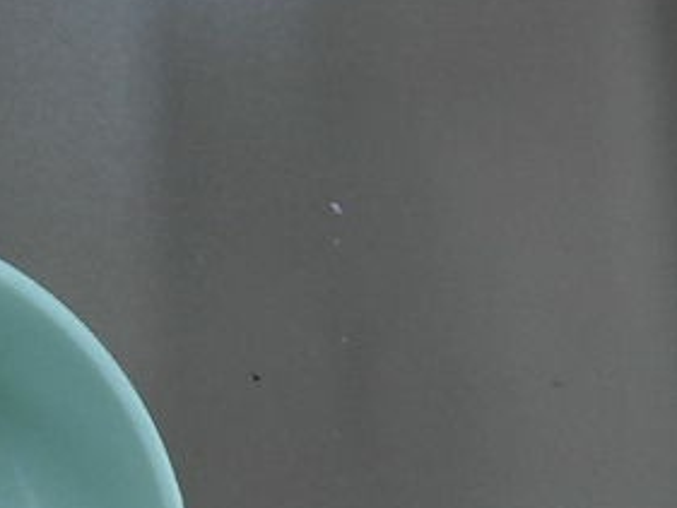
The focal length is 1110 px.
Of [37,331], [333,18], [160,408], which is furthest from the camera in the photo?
[333,18]

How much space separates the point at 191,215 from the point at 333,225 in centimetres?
3.3

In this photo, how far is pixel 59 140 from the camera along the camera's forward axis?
25.4 cm

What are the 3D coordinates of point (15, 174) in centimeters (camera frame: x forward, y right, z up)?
(25.1, -7.4, 1.9)

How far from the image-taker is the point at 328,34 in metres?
0.273

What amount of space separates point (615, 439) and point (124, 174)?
0.424ft

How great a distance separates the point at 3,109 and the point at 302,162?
0.071m

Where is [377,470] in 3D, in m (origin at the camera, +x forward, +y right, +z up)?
(0.255, 0.009, -0.049)

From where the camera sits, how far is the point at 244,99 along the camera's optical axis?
0.871 ft

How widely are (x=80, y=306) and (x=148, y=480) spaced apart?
0.067m

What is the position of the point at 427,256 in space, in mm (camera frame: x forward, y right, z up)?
(267, 20, -1)

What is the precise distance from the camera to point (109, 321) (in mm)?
249

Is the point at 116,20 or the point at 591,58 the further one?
the point at 591,58

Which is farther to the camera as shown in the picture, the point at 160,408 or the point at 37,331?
the point at 160,408

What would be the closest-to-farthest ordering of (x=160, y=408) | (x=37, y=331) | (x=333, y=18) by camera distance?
(x=37, y=331) → (x=160, y=408) → (x=333, y=18)

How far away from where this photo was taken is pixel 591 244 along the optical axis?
27.5cm

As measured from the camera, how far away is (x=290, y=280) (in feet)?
0.850

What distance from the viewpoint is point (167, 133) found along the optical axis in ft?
0.853

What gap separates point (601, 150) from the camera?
0.280 meters

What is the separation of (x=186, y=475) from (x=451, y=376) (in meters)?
0.065

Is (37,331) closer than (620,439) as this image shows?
Yes

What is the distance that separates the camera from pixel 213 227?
0.258 metres

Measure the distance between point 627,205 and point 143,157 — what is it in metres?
0.115
